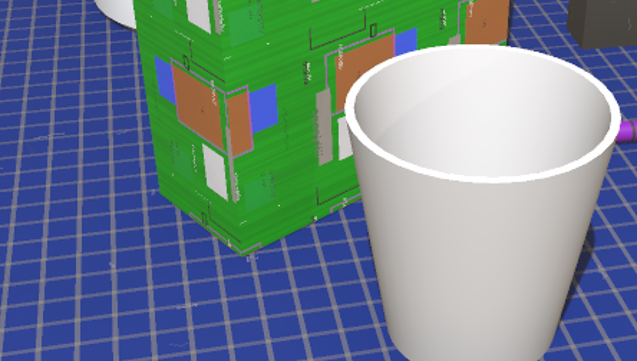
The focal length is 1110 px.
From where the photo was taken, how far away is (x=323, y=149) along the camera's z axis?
1.481ft

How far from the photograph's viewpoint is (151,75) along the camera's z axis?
17.71 inches

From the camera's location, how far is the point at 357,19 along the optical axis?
43.3cm

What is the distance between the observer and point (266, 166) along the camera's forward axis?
43.5 centimetres

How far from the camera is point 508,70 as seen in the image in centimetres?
39.5

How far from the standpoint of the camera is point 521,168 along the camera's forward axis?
0.408m

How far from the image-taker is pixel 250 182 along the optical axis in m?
0.433

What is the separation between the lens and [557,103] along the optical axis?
15.29 inches
